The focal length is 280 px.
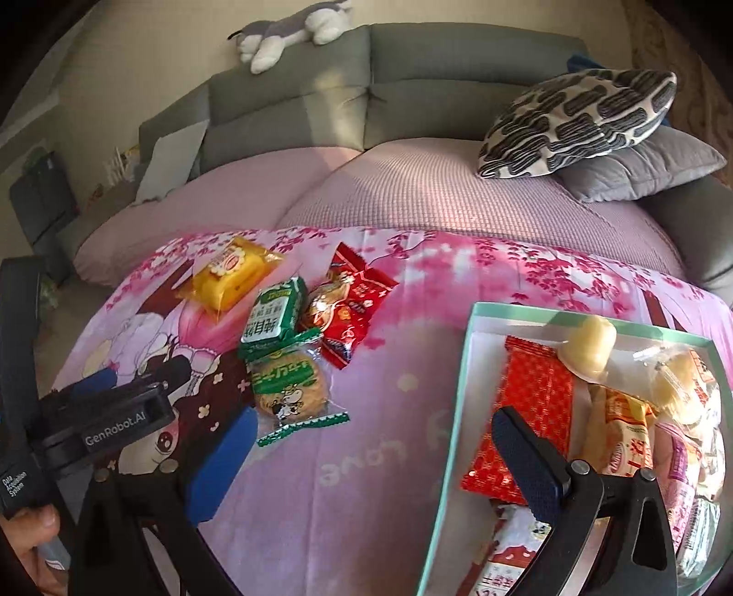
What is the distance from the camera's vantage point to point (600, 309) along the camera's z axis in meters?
0.202

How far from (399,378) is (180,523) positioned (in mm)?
166

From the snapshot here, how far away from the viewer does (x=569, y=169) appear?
0.332 metres

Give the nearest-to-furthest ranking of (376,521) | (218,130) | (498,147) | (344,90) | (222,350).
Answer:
(376,521)
(222,350)
(498,147)
(344,90)
(218,130)

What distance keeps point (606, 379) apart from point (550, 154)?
1.161ft

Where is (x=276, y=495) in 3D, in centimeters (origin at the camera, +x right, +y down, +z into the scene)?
(-5.9, 10.8, 14.6)

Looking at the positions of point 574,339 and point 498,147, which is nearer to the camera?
point 574,339

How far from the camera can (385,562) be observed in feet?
0.373

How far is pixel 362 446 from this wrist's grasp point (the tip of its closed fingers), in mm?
53

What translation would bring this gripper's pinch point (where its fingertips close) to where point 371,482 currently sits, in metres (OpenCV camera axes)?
(-0.001, 0.057, 0.018)

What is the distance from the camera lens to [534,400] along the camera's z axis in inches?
5.86

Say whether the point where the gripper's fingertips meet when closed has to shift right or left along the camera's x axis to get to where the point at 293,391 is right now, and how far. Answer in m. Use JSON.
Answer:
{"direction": "left", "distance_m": 0.052}

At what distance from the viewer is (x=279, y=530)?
5.12 inches

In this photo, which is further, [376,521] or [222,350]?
[222,350]

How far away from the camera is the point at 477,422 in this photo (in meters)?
0.161

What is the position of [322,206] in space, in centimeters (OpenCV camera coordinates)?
(-7.8, -18.7, 42.1)

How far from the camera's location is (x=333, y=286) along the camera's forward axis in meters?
0.208

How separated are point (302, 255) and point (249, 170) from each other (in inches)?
23.87

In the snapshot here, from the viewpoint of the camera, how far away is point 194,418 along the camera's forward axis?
18.8 centimetres

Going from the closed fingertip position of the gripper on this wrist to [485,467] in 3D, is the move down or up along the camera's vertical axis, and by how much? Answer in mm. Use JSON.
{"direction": "down", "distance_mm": 38}

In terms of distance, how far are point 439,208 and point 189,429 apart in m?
0.387

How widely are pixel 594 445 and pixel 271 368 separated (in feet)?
0.695

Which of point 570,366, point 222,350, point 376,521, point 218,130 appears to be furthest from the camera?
point 218,130

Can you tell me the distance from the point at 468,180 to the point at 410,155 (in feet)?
0.624

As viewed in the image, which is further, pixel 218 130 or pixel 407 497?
pixel 218 130

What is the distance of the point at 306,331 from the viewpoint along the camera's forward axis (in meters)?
0.207

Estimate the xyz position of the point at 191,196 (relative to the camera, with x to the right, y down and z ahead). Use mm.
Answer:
(-538, -377, 653)
